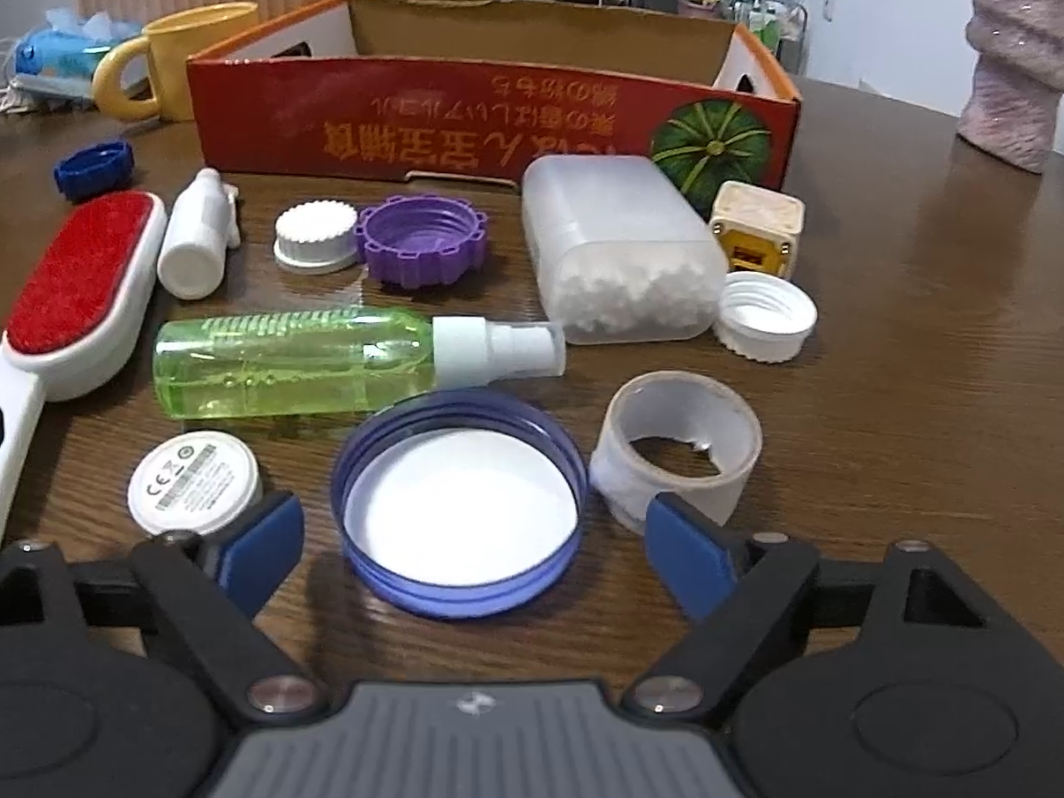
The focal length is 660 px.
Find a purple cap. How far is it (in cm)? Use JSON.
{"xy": [420, 249], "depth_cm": 26.8}
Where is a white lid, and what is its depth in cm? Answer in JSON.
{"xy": [199, 480], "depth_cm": 17.2}
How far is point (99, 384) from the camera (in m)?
0.208
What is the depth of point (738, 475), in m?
0.159
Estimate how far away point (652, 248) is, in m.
0.218
